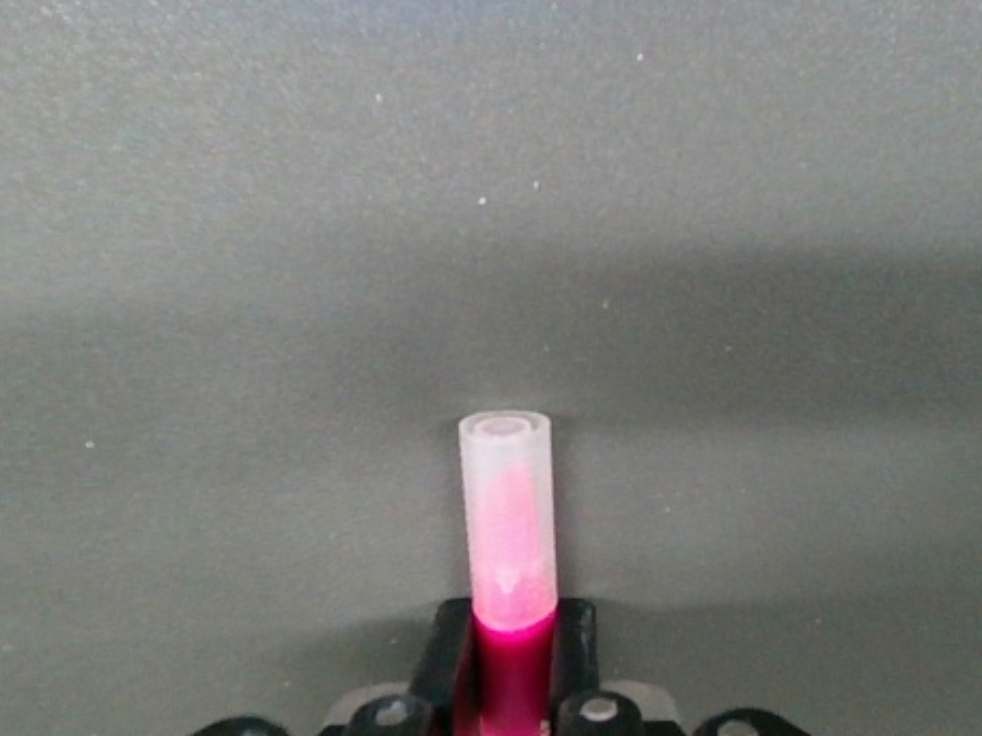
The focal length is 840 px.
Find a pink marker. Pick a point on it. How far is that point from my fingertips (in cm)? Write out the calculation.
Where the fingertips would meet: at (518, 688), depth ≈ 16.4 cm
Pink marker: at (504, 444), depth ≈ 13.4 cm
Ahead = object depth - fingertip depth = 13.4 - 16.4 = -3.0 cm
Right of the fingertips ≈ 0.0 cm
Down from the fingertips ≈ -5.1 cm
Total distance = √(ahead² + right² + down²) = √((-3.0)² + 0.0² + (-5.1)²) = 5.9 cm
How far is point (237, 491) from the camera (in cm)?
14.4
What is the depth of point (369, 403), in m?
0.141
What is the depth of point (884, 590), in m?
0.154
